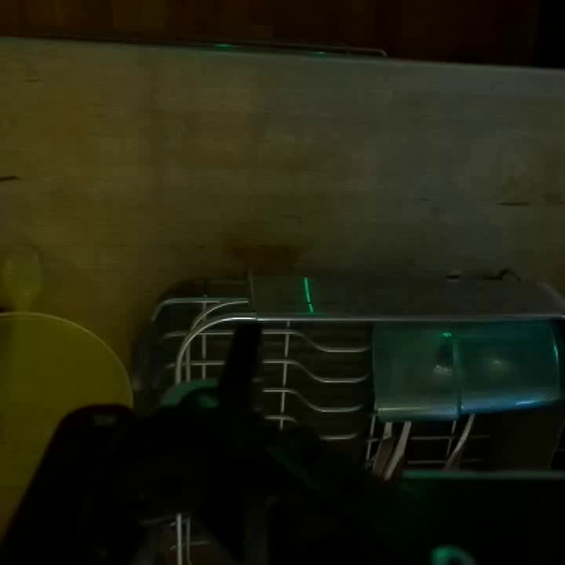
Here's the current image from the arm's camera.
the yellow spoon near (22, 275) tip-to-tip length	6 cm.
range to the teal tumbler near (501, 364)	47 cm.
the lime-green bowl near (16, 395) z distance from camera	54 cm.
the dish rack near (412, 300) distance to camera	48 cm.
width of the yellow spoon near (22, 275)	4 cm.
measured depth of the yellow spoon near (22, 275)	49 cm.
